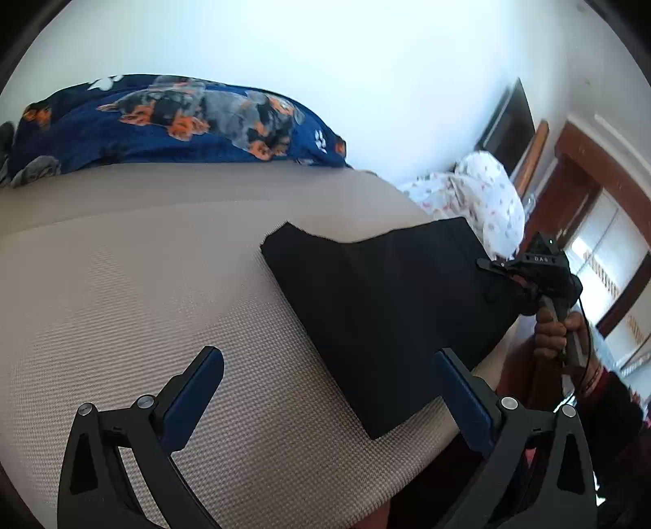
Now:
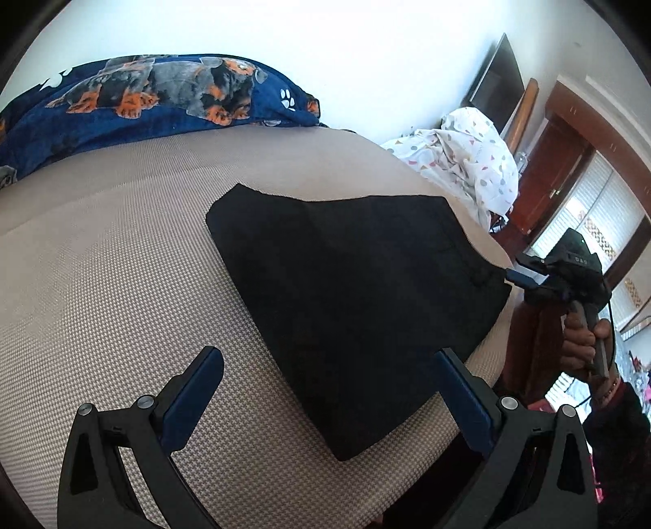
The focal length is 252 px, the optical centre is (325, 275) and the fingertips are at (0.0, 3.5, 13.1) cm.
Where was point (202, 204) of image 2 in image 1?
[256, 234]
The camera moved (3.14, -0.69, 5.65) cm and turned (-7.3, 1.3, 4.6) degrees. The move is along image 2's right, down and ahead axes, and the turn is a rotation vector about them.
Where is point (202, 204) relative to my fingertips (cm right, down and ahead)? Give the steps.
Same point in image 1: (256, 234)
Lens distortion: too large to triangulate
Estimated depth ≈ 23.7 cm
Right of the camera ≈ -13.0 cm
Down from the camera ≈ -7.6 cm
From the fingertips = (right, down, depth) - fingertips = (-13.0, -7.6, 23.7) - (0.0, 3.5, 13.1) = (-13.0, -11.1, 10.6) cm
Between the fingers? no
